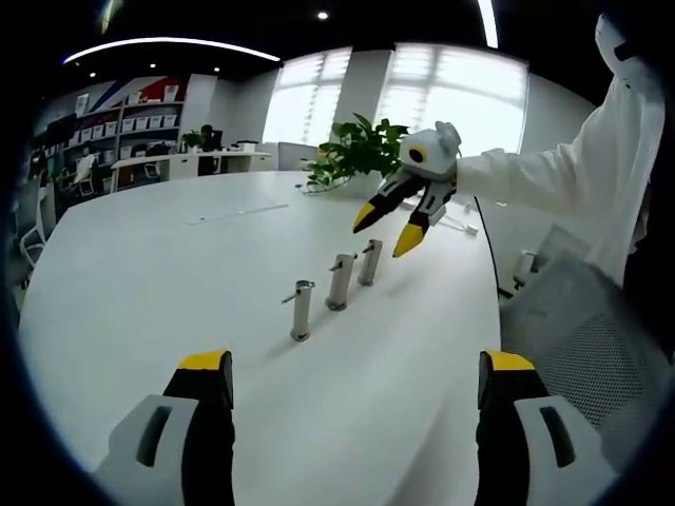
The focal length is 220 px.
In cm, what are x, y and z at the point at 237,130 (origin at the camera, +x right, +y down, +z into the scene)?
(-252.0, -282.1, 388.4)

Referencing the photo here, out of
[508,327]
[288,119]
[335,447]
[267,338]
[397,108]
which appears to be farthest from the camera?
[288,119]

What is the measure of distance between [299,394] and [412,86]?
2.94 meters

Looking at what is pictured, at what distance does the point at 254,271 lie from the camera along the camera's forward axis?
292 millimetres

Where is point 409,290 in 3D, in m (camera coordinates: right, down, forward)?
(0.089, 0.050, 0.335)

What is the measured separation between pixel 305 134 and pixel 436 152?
341.9 centimetres

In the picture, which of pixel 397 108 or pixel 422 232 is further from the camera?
pixel 397 108

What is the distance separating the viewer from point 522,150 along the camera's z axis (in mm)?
1630

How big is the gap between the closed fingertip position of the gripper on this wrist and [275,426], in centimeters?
8.8

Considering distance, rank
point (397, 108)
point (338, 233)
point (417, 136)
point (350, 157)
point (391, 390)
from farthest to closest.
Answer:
point (397, 108)
point (350, 157)
point (338, 233)
point (417, 136)
point (391, 390)

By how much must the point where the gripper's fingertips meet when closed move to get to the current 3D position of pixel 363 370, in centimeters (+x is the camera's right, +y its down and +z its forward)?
(0.7, 4.6, 7.4)

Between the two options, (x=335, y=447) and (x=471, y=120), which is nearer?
(x=335, y=447)

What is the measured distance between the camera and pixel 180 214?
41.1cm

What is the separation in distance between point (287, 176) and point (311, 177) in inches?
16.14

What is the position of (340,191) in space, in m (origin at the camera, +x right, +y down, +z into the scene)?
(-0.053, -0.297, 0.967)

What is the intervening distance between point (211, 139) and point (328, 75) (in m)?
2.02

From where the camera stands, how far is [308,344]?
0.20 meters

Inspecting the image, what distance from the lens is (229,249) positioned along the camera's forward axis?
12.95 inches

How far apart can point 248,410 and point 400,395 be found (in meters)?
0.13

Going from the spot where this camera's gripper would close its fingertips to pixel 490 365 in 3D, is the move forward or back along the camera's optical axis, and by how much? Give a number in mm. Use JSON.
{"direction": "back", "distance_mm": 33}

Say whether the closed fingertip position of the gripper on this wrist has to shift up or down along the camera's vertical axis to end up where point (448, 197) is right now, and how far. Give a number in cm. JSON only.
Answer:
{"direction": "up", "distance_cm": 14.5}

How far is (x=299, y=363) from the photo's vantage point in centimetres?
18.2

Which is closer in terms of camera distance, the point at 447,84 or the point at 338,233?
the point at 338,233

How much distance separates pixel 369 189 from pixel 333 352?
0.78 metres

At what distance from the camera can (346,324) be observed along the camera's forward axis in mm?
243

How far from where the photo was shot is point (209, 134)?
98.63 inches

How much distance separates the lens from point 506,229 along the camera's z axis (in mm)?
1923
